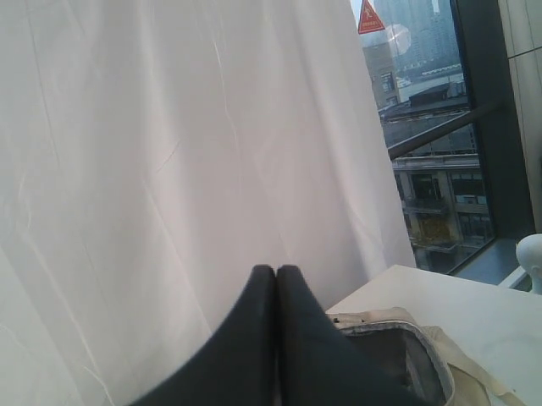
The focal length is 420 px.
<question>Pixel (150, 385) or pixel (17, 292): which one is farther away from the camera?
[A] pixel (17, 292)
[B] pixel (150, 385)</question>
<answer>B</answer>
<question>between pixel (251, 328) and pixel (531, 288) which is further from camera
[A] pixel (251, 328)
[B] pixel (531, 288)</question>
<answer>B</answer>
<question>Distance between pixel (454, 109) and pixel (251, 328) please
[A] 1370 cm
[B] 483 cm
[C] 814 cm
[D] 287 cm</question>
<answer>D</answer>
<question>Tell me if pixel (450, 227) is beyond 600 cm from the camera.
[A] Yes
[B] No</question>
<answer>B</answer>
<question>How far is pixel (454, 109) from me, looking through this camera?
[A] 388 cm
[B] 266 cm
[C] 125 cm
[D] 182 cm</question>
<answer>B</answer>
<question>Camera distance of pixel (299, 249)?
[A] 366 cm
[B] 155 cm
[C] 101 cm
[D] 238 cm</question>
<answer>C</answer>
